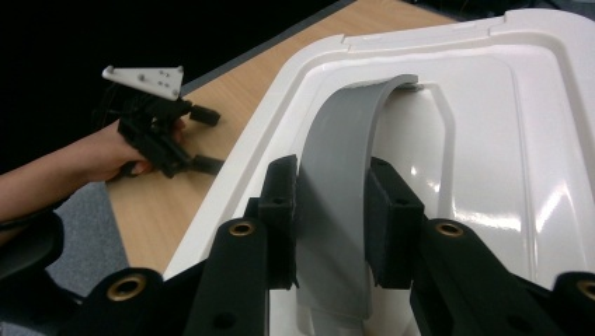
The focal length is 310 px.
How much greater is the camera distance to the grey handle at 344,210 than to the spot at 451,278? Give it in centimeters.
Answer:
With the spot at 451,278 set to zero depth, the grey handle at 344,210 sits at 3.3 centimetres.
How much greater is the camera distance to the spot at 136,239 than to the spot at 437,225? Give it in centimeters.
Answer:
With the spot at 437,225 set to zero depth, the spot at 136,239 sits at 28.1 centimetres.
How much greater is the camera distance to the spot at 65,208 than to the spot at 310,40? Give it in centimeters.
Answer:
With the spot at 310,40 set to zero depth, the spot at 65,208 sits at 66.4 centimetres.
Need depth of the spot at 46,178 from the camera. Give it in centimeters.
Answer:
The camera sees the spot at 46,178 at a depth of 35.2 centimetres.
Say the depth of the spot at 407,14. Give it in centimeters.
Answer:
The depth at the spot at 407,14 is 54.4 centimetres.
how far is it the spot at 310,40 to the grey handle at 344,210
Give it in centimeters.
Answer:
Between the spot at 310,40 and the grey handle at 344,210, the distance is 52.1 centimetres.
